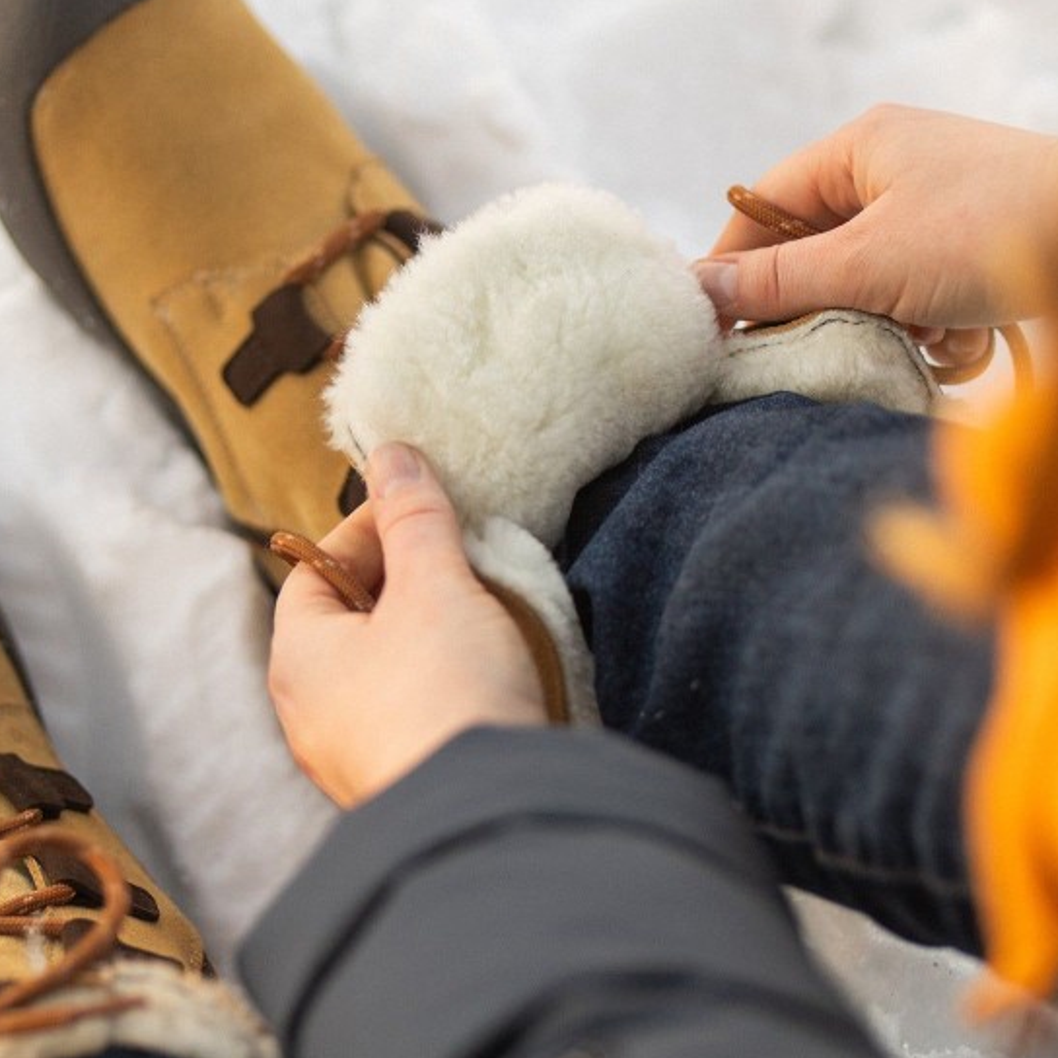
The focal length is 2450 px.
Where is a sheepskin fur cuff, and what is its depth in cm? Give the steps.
Location: (570, 376)
Endpoints: (331, 411), (903, 329)
Apparent size = √((903 − 331)² + (411 − 329)²) = 578 px
Physical size ≈ 14.1 cm
Depth = focal length × physical size / apparent size = 2450 × 14.1 / 578 = 59.8 cm
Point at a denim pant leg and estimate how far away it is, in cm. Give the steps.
Location: (792, 648)
Endpoints: (675, 430), (971, 952)
Apparent size = √((971 − 675)² + (952 − 430)²) = 600 px
Physical size ≈ 13.0 cm
Depth = focal length × physical size / apparent size = 2450 × 13.0 / 600 = 53.1 cm
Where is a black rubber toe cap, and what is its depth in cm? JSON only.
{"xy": [37, 34], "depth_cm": 77.2}
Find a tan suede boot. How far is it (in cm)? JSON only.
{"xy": [177, 183], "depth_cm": 78.1}
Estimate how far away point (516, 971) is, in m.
0.44
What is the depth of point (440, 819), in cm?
46.4
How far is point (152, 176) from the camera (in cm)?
78.1
